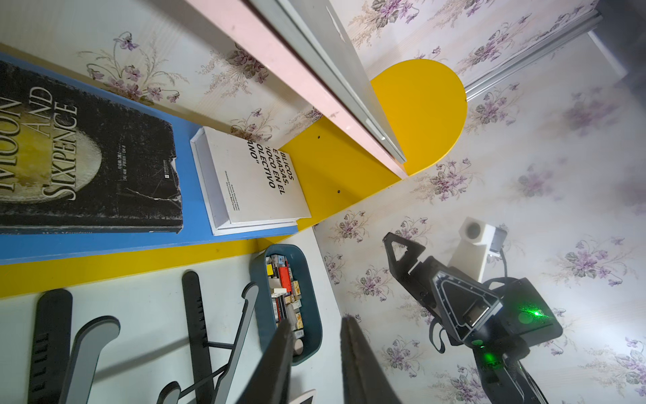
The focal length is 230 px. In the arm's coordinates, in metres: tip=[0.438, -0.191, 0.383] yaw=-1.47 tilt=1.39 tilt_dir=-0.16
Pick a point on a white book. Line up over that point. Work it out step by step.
White book: at (255, 181)
Going straight down, the gripper lands at: (89, 386)
Error right in the image ~ 0.063 m
Error up in the image ~ 0.270 m
Image right, in the arm's axes = (cos(yaw), sin(yaw)) = (cos(-1.47), sin(-1.47)) = (0.101, -0.995)
Image up, in the arm's axes = (-sin(yaw), cos(yaw)) = (0.995, 0.101)
Move = error right * image right + error up * image up = 0.063 * (0.101, -0.995) + 0.270 * (0.995, 0.101) = (0.275, -0.035) m
New position = tip + move = (0.438, -0.191) + (0.275, -0.035) = (0.713, -0.226) m
Length of the move = sqrt(0.275**2 + (-0.035)**2) = 0.277 m
Lined up to begin with (within 0.02 m)? 0.277 >= 0.02, so no
